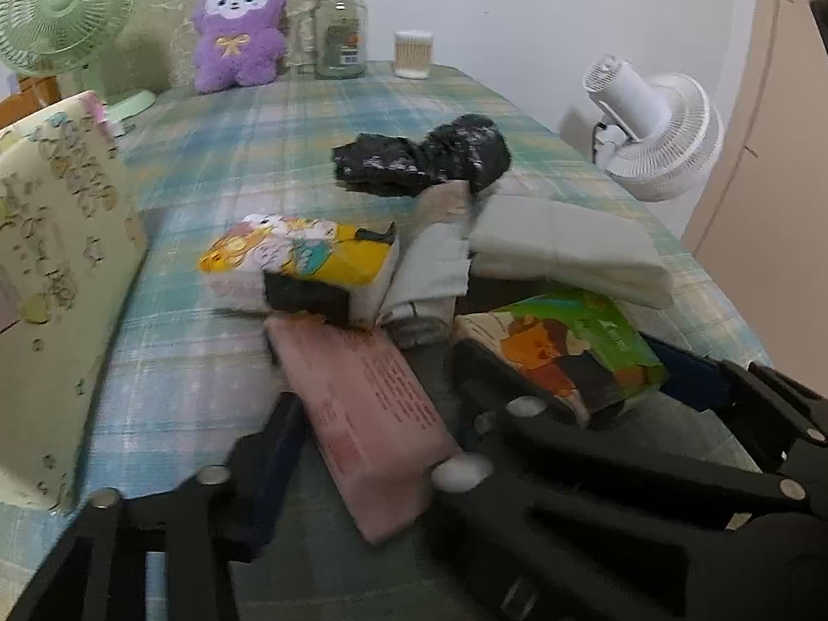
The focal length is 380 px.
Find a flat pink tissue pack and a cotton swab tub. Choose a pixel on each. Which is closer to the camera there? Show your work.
Flat pink tissue pack: pixel (368, 400), depth ≈ 11.9 cm
Cotton swab tub: pixel (414, 53), depth ≈ 44.8 cm
Compare the depths: 11.9 < 44.8
Closer: flat pink tissue pack
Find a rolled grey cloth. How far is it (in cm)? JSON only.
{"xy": [430, 270], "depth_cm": 14.1}
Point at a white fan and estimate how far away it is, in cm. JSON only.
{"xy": [654, 133], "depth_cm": 49.0}
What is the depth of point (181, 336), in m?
0.146
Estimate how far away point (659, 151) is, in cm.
48.1
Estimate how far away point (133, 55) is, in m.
0.436
